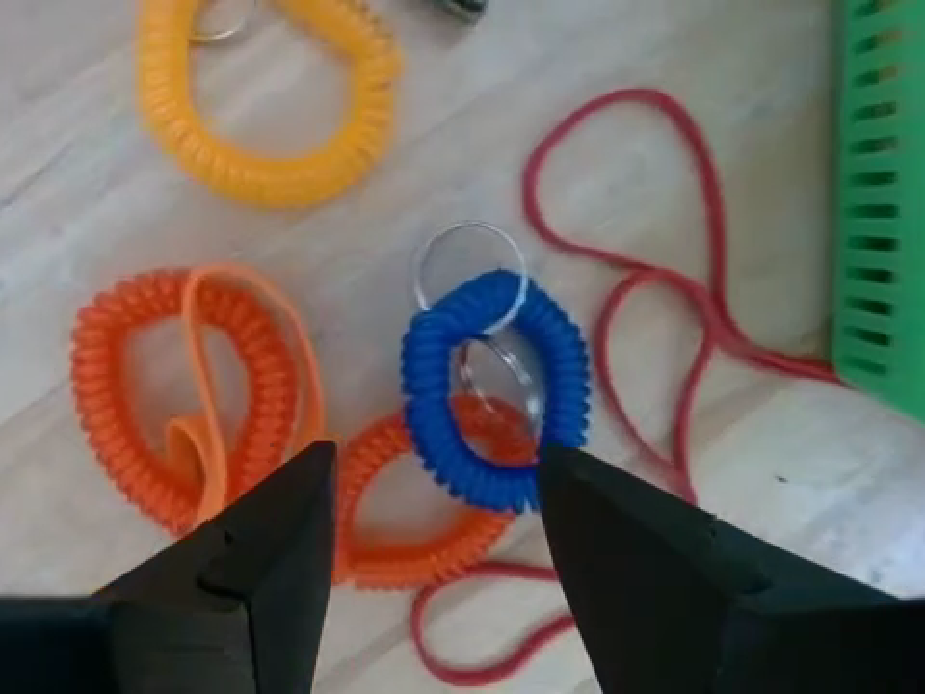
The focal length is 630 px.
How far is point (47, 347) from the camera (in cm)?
12.8
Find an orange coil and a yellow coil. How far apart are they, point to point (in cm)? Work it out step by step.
Orange coil: pixel (178, 484), depth: about 13.0 cm
Yellow coil: pixel (272, 182), depth: about 12.5 cm
Gap across the image: about 6.5 cm
Depth gap = 13.0 - 12.5 = 0.5 cm
Total distance = sqrt(gap across the image^2 + depth gap^2) = sqrt(6.5^2 + 0.5^2) = 6.5 cm
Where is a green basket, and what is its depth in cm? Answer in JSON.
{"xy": [914, 133], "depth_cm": 12.3}
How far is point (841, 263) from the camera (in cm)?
14.6
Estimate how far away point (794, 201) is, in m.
0.148
